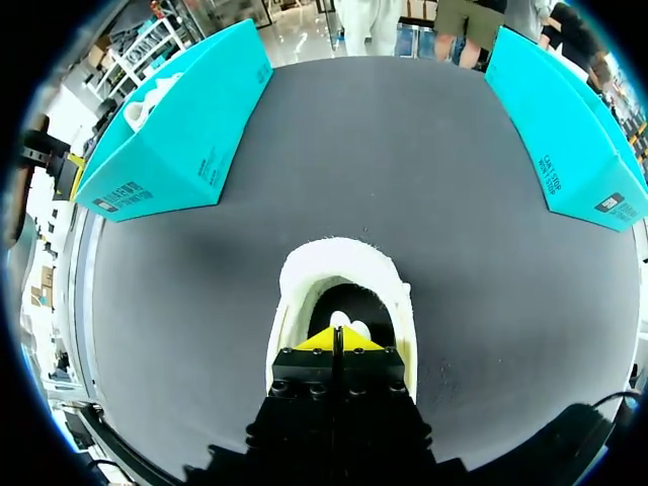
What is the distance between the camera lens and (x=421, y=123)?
218 millimetres

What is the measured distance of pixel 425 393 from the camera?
0.149 m

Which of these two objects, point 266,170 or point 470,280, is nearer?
point 470,280

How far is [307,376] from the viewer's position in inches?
2.79

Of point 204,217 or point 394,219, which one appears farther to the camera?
point 204,217

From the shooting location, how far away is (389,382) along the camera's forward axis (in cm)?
6.9

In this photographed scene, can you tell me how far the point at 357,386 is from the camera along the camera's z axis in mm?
67

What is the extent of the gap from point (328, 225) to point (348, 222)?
19 mm

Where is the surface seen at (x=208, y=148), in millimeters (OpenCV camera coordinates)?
(-148, -113, 185)

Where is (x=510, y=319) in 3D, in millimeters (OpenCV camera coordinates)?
(170, 70, 152)

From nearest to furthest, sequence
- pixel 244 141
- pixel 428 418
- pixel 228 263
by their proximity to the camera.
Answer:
pixel 428 418 < pixel 228 263 < pixel 244 141

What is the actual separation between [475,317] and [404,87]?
0.316 meters

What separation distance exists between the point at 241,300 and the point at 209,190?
0.417ft

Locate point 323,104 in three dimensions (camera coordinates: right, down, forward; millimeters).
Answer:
(-23, -198, 243)

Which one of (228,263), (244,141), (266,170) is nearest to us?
(228,263)

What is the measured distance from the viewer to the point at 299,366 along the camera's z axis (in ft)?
0.236

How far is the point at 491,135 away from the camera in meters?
0.205

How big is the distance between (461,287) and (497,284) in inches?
1.71

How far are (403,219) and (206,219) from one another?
0.223 m

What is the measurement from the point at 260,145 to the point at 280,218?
0.115 m

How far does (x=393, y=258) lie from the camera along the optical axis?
183 mm

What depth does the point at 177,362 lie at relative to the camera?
0.180 m
